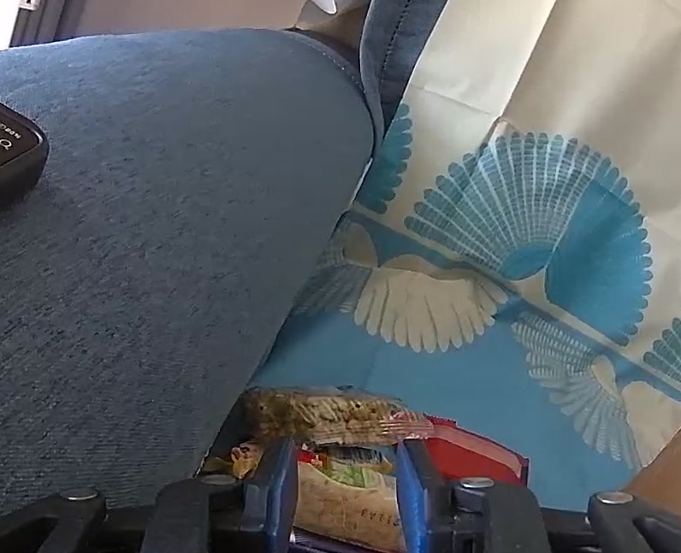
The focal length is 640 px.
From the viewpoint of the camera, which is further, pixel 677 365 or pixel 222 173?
pixel 677 365

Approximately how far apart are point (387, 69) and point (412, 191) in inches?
4.85

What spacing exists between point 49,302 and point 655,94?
0.608 m

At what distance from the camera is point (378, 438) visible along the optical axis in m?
0.324

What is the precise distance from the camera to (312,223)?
0.353 m

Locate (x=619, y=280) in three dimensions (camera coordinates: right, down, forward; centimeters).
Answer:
(28.0, 0.3, 59.7)

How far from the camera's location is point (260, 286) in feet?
0.830

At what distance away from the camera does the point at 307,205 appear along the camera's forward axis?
343 mm

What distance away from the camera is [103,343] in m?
0.147

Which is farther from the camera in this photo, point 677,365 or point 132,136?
point 677,365

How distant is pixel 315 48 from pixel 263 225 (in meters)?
0.380

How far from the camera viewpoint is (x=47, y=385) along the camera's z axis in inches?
4.95

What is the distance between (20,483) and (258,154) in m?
0.213

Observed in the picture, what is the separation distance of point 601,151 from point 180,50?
41.7cm

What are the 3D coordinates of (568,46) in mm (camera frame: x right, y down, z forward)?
(218, -224, 560)

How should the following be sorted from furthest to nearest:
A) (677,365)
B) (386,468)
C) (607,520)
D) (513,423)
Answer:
(677,365), (513,423), (386,468), (607,520)

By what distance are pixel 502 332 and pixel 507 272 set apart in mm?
56

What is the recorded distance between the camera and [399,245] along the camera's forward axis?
58.7cm

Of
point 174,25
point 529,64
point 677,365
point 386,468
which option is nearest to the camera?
point 386,468

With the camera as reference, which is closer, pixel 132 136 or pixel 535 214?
pixel 132 136

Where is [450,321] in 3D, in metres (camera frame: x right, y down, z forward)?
(0.094, 0.039, 0.543)

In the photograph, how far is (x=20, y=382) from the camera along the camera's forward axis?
119mm

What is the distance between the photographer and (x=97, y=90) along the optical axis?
8.95 inches
